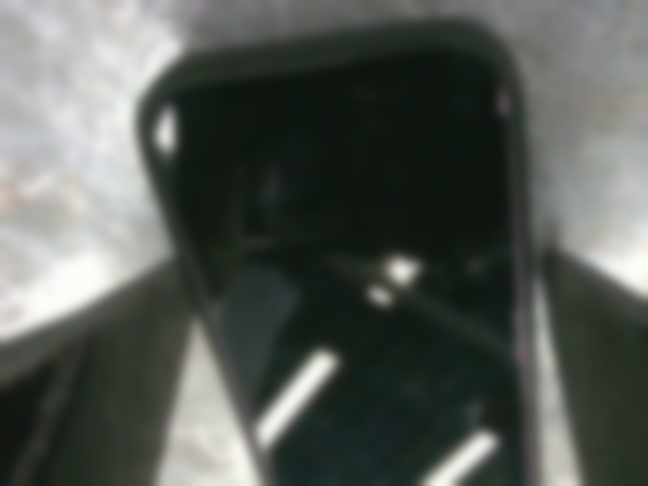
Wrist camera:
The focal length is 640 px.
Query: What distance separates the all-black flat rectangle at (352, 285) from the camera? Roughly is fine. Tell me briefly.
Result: Estimated at 14 cm.
